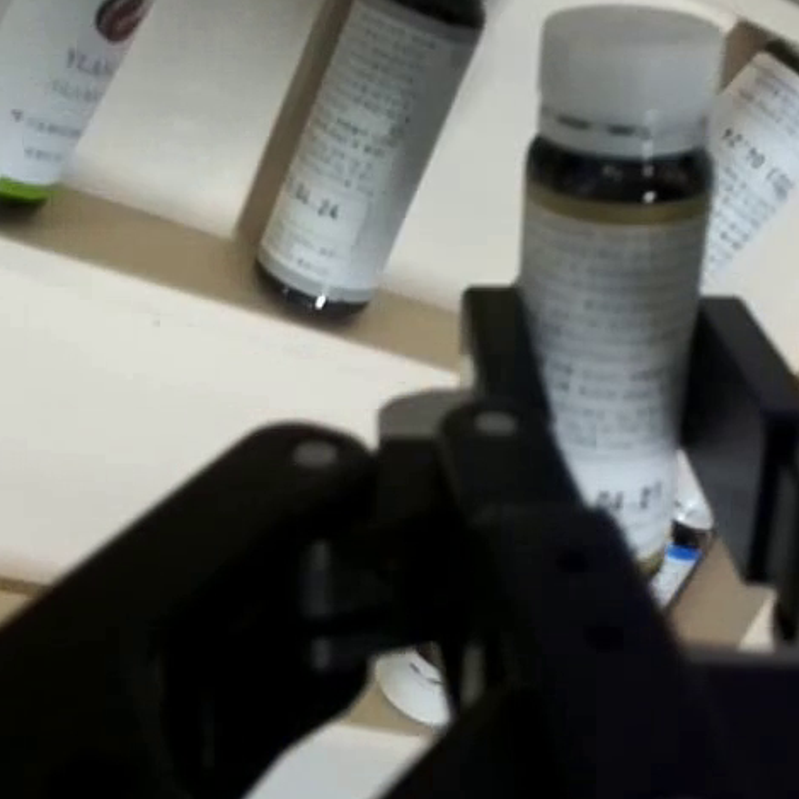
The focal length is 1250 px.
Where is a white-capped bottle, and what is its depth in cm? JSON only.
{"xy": [413, 24], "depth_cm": 21.5}
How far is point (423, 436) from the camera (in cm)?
13.4
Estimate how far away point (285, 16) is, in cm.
23.2
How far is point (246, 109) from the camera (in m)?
0.237
